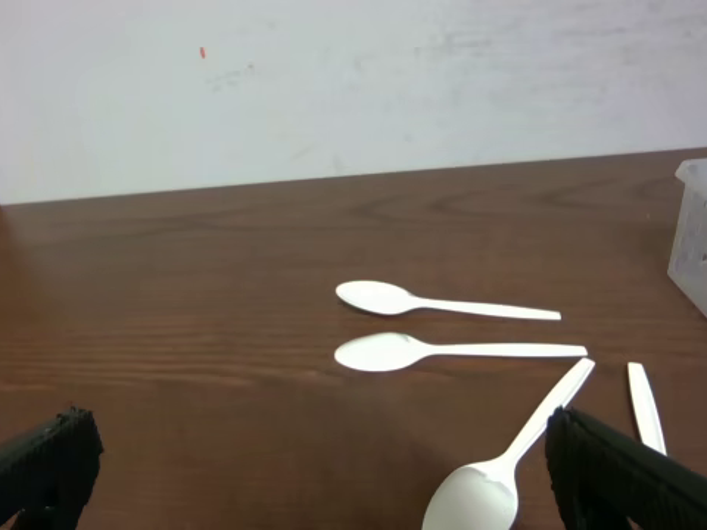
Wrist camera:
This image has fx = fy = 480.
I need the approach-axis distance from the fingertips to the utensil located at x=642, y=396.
149 millimeters

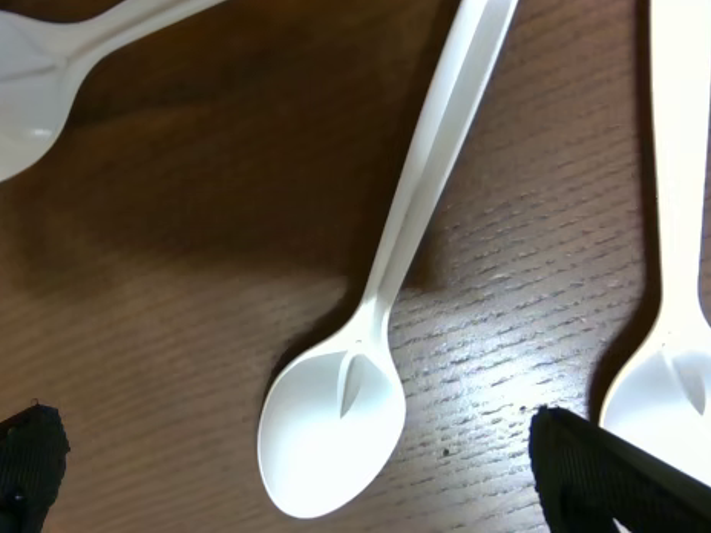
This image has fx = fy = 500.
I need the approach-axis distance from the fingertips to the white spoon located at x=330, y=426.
30 millimeters

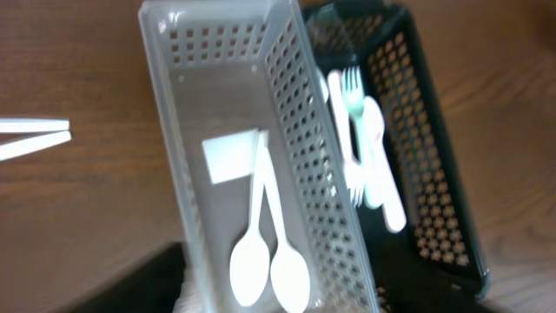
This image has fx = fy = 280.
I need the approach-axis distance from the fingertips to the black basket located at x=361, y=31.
261 millimeters

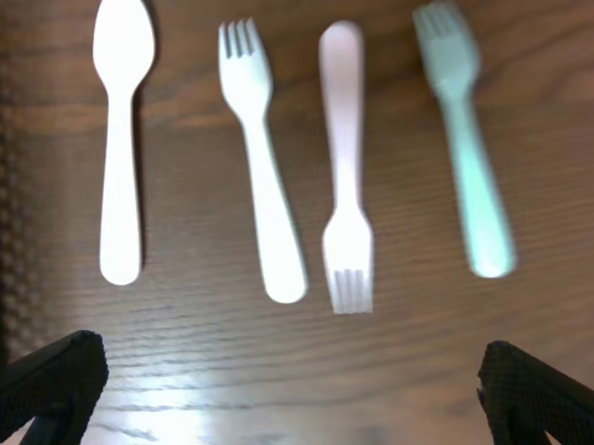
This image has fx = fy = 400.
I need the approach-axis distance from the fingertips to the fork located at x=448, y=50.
168 millimeters

